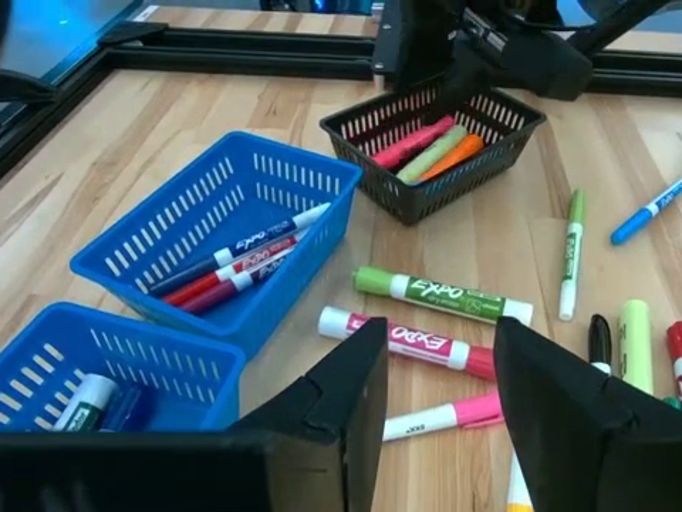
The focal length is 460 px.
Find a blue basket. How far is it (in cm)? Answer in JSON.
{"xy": [78, 340], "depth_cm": 24.5}
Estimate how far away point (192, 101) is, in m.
0.484
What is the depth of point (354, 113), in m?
0.381
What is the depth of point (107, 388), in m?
0.248
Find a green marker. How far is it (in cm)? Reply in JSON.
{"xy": [476, 305], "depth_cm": 29.7}
